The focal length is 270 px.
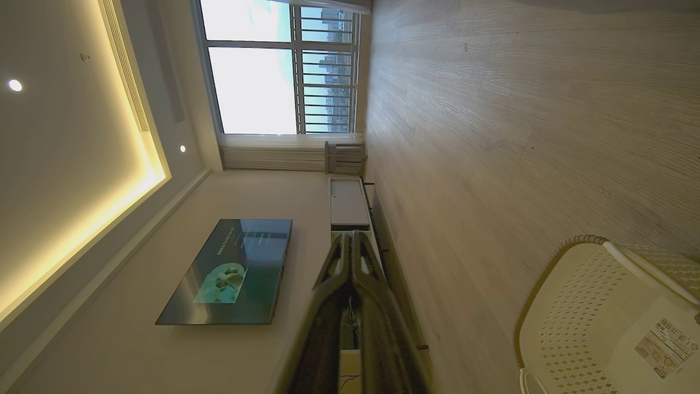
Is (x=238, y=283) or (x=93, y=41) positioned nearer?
(x=238, y=283)

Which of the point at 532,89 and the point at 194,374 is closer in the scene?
the point at 532,89

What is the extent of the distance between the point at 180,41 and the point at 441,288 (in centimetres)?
431.6

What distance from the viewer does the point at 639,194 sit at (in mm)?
420

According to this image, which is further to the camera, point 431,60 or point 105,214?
point 105,214

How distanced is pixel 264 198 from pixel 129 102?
1841 millimetres

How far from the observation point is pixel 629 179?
435 mm

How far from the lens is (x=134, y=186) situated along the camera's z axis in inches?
120.32

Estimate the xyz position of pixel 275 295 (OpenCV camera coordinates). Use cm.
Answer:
(-54.5, 74.0, 200.9)

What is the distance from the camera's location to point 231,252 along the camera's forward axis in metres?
2.426

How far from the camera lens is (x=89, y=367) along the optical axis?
5.483ft

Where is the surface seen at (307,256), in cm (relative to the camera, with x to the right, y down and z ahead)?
(-38.3, 56.0, 250.0)

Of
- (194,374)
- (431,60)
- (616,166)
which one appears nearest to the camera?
(616,166)

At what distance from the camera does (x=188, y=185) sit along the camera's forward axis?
150.63 inches

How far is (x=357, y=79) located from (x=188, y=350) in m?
3.439

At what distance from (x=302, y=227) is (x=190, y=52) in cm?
291.3

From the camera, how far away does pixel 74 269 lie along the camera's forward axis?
2169 millimetres

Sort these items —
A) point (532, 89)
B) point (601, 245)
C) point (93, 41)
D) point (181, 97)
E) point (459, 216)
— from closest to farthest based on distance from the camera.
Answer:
point (601, 245) → point (532, 89) → point (459, 216) → point (93, 41) → point (181, 97)

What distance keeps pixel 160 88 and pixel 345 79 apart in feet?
7.982

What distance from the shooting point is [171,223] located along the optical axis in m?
3.085

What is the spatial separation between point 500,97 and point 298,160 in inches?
137.54

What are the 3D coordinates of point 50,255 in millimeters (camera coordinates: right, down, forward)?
(-2440, 488, 2098)

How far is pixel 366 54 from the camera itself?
3.470 metres
